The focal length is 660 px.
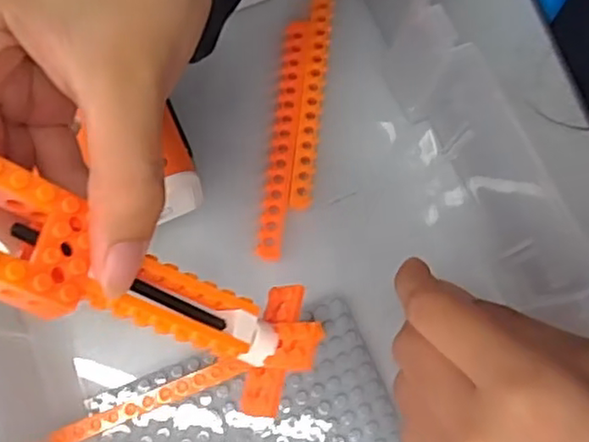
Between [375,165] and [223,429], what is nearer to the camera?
[223,429]

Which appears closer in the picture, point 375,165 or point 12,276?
point 12,276

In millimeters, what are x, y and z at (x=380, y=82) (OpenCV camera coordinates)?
(45, -73, 349)

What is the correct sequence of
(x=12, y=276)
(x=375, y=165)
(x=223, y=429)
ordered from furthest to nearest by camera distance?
(x=375, y=165), (x=223, y=429), (x=12, y=276)

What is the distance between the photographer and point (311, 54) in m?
0.34

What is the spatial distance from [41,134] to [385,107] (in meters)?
0.19

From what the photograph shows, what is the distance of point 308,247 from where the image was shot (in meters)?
0.32

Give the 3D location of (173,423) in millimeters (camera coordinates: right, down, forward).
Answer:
(-54, 89, 292)

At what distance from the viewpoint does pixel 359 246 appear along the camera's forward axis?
32.4cm

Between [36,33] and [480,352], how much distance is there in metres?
0.16

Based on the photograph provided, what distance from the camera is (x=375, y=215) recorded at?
327 mm

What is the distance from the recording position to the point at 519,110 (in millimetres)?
327

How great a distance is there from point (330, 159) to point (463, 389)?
15.2 centimetres

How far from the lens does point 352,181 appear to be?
0.33m

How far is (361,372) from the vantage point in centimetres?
30.7

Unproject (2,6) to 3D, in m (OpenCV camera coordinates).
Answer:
(-0.077, -0.057, 0.167)

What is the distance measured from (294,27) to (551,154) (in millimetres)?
144

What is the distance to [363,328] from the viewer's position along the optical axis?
31.4 centimetres

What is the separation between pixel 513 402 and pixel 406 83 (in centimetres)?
18.1

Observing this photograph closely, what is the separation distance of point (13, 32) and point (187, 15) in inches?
1.98

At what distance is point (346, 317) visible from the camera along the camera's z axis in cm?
31.4

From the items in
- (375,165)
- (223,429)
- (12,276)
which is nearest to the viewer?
(12,276)
